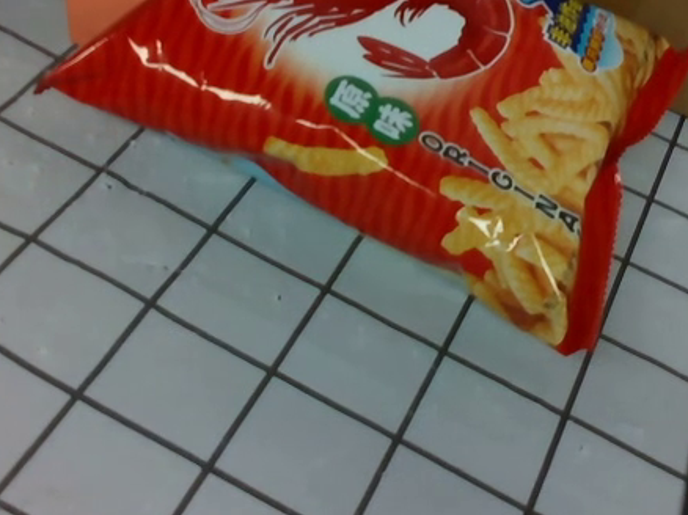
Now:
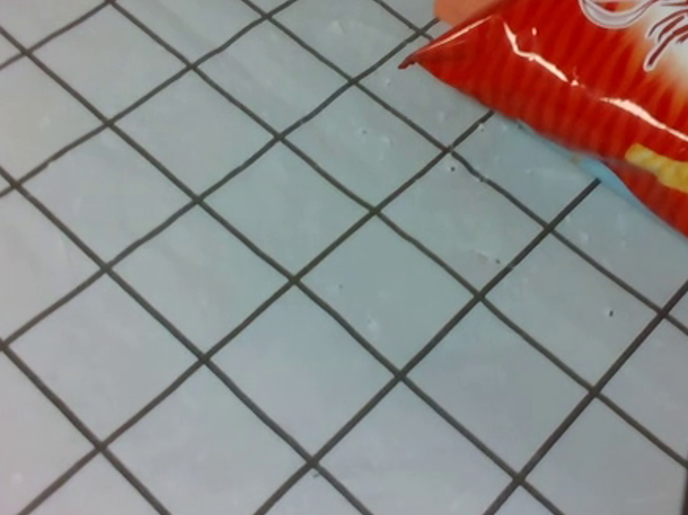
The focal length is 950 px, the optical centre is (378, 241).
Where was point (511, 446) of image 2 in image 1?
[197, 438]
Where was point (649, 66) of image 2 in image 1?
[269, 65]
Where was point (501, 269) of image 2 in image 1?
[170, 274]
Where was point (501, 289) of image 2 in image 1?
[172, 293]
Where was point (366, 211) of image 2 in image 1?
[22, 240]
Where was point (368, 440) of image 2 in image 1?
[50, 464]
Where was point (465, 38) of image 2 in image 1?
[93, 56]
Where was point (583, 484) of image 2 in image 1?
[269, 457]
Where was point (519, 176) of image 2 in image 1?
[176, 185]
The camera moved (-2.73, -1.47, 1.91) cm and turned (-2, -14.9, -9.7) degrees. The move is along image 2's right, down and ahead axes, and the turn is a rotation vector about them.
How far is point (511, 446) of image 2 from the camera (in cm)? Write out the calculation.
In image 1: (197, 438)
Lens distortion: small
Corrected for the turn = (197, 438) rotated by (2, 14.9, 9.7) degrees = (419, 388)
Disparity in x = 419 − 511 = -92 px
Pixels from centre = 419 − 378 = 41 px
Depth = (focal length × move right − pixels from centre × move ahead) ÷ disparity = (950 × (-2.73) − 41 × 1.91) ÷ (-92) = (-2593.5 − 78.31) ÷ (-92) = -2671.81 ÷ (-92) = 29.0 cm
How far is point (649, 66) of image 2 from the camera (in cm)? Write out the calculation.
In image 1: (269, 65)
Lens distortion: small
Corrected for the turn = (269, 65) rotated by (2, 14.9, 9.7) degrees = (551, 34)
Disparity in x = 551 − 649 = -98 px
Pixels from centre = 551 − 378 = 173 px
Depth = (focal length × move right − pixels from centre × move ahead) ÷ disparity = (950 × (-2.73) − 173 × 1.91) ÷ (-98) = (-2593.5 − 330.43) ÷ (-98) = -2923.93 ÷ (-98) = 29.8 cm
